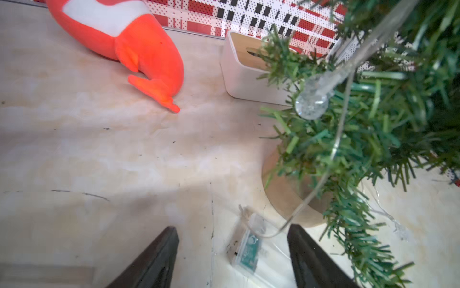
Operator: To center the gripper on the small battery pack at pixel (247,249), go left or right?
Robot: Going by the photo, right.
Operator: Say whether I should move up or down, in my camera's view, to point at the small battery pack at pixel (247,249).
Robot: Go down to aim at the small battery pack at pixel (247,249).
